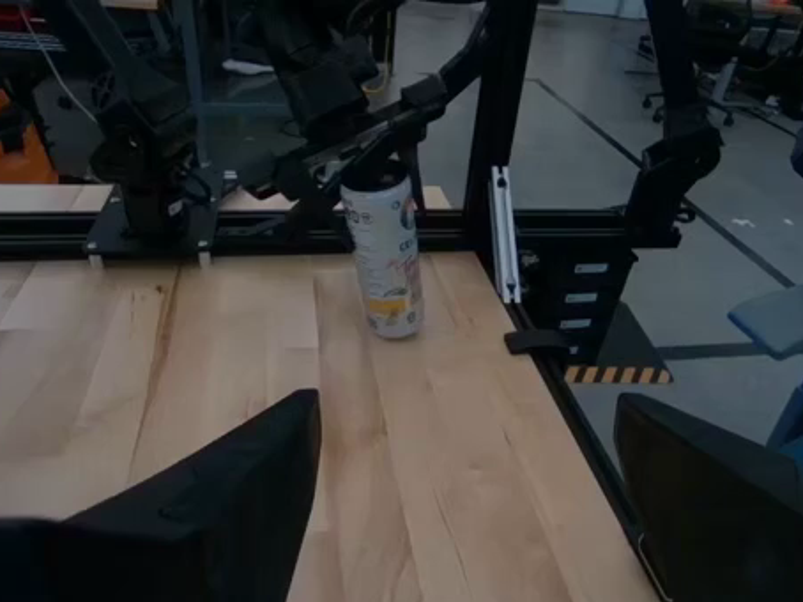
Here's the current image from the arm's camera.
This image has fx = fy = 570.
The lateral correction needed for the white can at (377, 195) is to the left.
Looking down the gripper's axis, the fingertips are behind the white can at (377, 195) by 14.0 inches.
